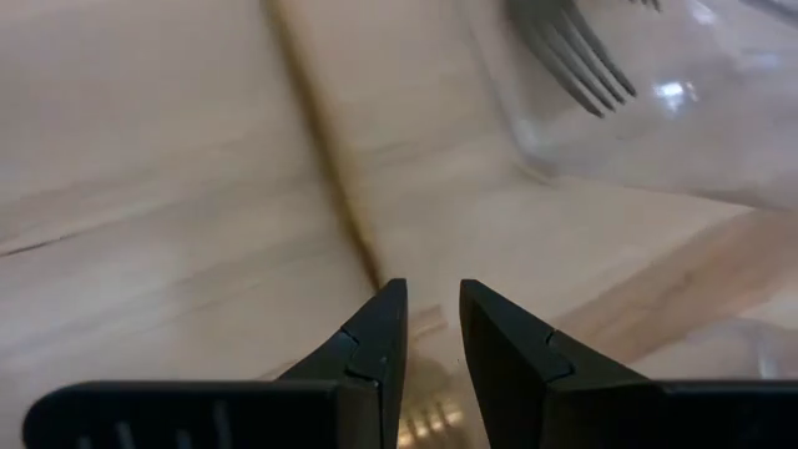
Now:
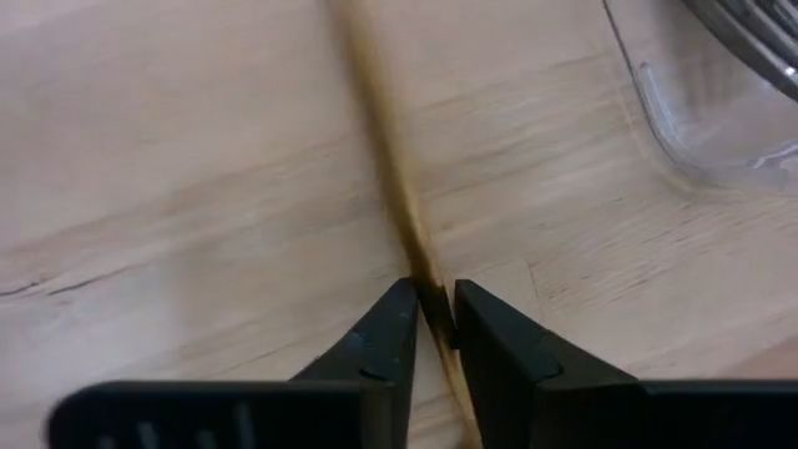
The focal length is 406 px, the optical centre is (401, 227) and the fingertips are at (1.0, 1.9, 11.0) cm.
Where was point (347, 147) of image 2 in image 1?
[285, 132]
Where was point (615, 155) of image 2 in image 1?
[486, 149]
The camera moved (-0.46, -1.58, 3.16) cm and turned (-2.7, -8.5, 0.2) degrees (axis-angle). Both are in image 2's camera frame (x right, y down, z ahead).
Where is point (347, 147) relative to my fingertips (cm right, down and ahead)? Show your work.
Same point in image 1: (285, 132)
Lens distortion: small
With the camera's turn undone = (285, 132) rotated by (2.7, 8.5, -0.2) degrees = (347, 115)
Disparity in y = 115 - 147 = -32 px
Pixels from centre = 115 - 227 = -112 px
Depth = (focal length * move down - pixels from centre * move ahead) / disparity = (406 * (-1.58) - (-112) * 3.16) / (-32) = (-641.48 - (-353.92)) / (-32) = -287.56 / (-32) = 9.0 cm
Right of the camera = (x - centre x) * depth / focal length = (347 - 401) * 9.0 / 406 = -1.2 cm
Down from the camera = (y - centre y) * depth / focal length = (147 - 227) * 9.0 / 406 = -1.8 cm
Offset = (right, down, depth) - fingertips = (-1.2, -1.8, 9.0) - (1.0, 1.9, 11.0) = (-2.2, -3.7, -2.0) cm
Would the fingertips close on that exact spot? no
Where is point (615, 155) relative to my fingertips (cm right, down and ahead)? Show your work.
Same point in image 1: (486, 149)
Lens distortion: small
With the camera's turn undone = (486, 149) rotated by (2.7, 8.5, -0.2) degrees = (552, 125)
Disparity in x = 552 - 615 = -63 px
Pixels from centre = 552 - 401 = 151 px
Depth = (focal length * move right - pixels from centre * move ahead) / disparity = (406 * (-0.46) - 151 * 3.16) / (-63) = (-186.76 - 477.16) / (-63) = -663.92 / (-63) = 10.5 cm
Right of the camera = (x - centre x) * depth / focal length = (615 - 401) * 10.5 / 406 = 5.5 cm
Down from the camera = (y - centre y) * depth / focal length = (155 - 227) * 10.5 / 406 = -1.9 cm
Offset = (right, down, depth) - fingertips = (5.5, -1.9, 10.5) - (1.0, 1.9, 11.0) = (4.5, -3.8, -0.5) cm
Would the fingertips close on that exact spot? no
